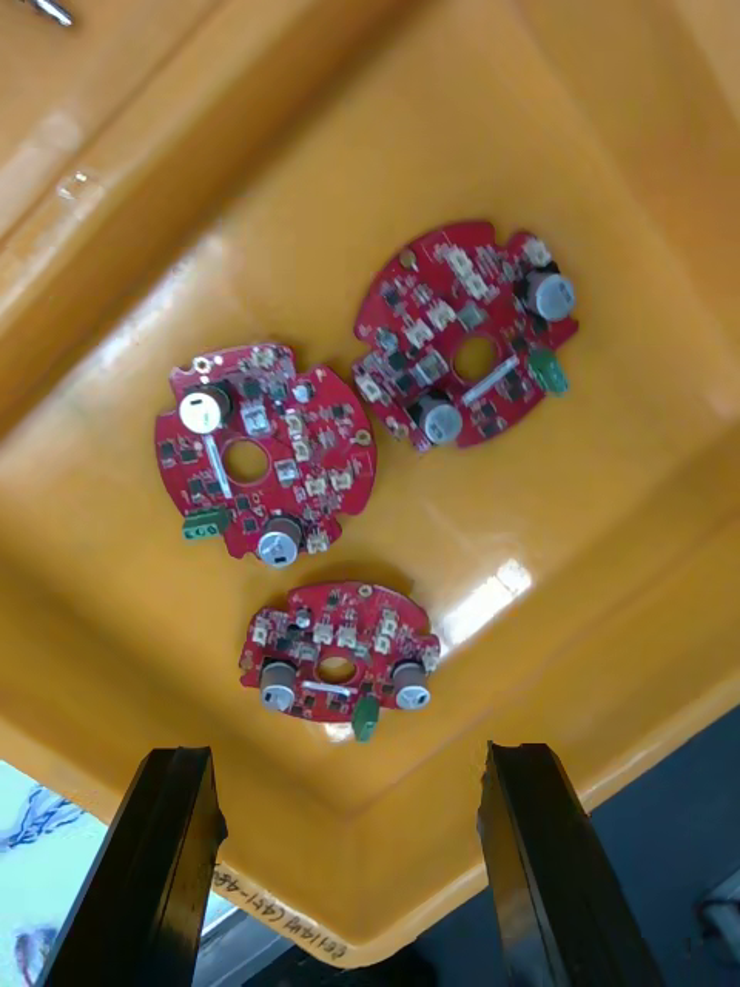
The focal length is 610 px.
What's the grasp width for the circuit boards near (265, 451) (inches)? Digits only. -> 3.6
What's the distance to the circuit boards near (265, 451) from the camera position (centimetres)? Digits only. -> 24.8
